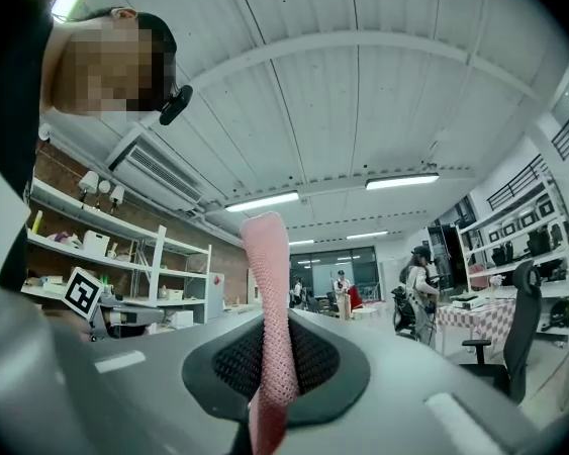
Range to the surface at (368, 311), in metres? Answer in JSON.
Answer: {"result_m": 2.554}
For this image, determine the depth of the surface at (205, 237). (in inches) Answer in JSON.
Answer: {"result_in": 132.5}
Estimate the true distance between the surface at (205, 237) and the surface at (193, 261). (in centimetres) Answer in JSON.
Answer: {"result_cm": 73.6}
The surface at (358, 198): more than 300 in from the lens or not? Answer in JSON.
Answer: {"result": false}
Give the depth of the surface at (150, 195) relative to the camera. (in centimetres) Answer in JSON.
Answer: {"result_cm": 193.2}
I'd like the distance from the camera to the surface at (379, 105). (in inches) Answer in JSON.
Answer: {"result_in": 48.0}
